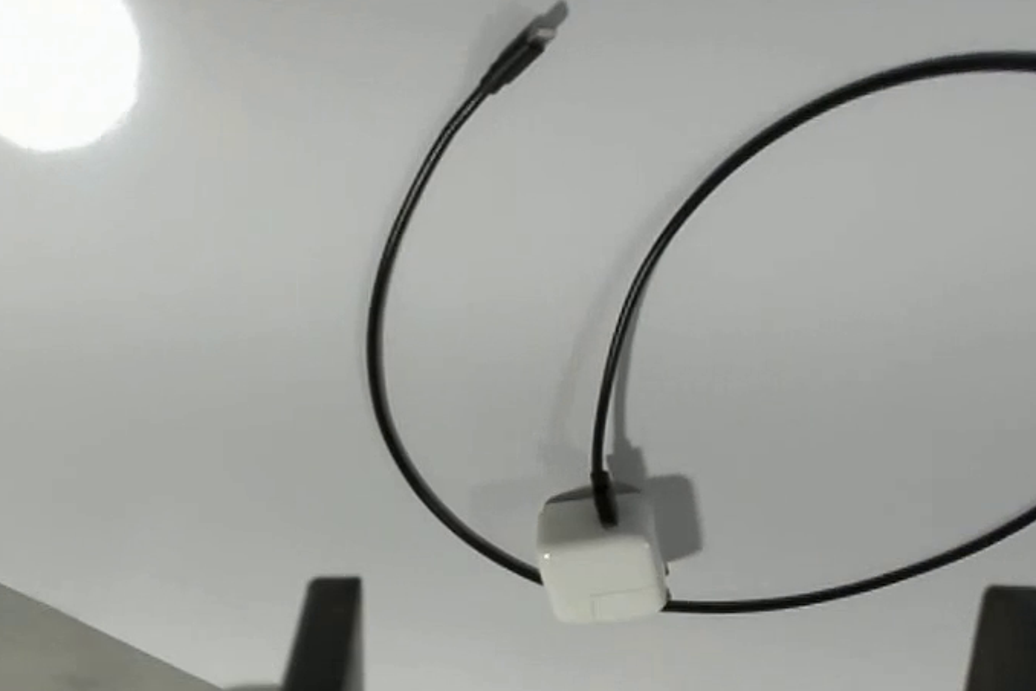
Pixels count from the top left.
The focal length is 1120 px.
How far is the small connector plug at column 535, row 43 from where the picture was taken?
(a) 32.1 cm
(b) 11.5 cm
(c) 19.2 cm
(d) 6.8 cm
a
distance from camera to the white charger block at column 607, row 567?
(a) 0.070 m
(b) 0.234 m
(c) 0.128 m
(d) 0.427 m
d
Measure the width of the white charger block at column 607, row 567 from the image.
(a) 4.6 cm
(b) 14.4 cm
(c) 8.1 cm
a
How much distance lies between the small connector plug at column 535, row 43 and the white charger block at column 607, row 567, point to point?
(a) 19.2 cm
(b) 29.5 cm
a
